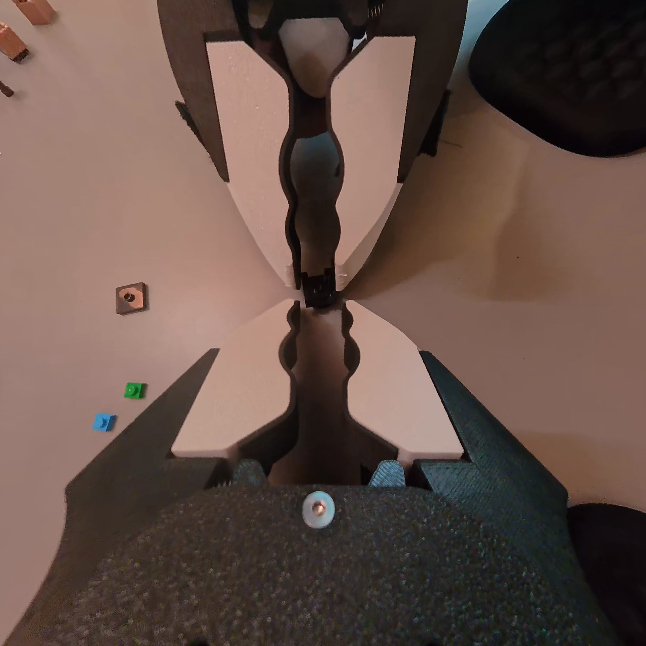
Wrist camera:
[INFO] the black chair seat near (566, 70) depth from viewpoint: 15.4 cm.
[INFO] the plain pale desk near (524, 349) depth from viewpoint: 13.6 cm.
[INFO] the spot at pixel (539, 383) depth from viewpoint: 13.1 cm.
